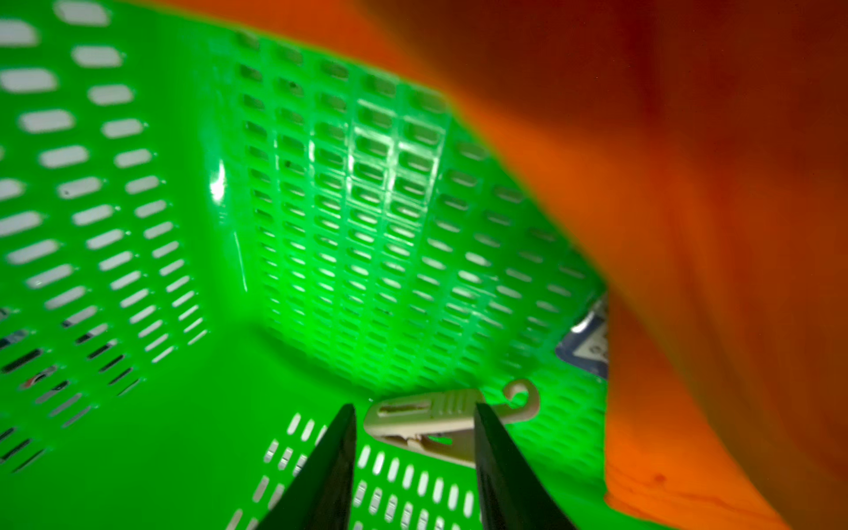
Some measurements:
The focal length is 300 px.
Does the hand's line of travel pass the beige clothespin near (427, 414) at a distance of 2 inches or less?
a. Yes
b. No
a
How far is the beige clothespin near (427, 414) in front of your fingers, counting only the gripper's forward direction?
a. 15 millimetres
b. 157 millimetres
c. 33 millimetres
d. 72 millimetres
a
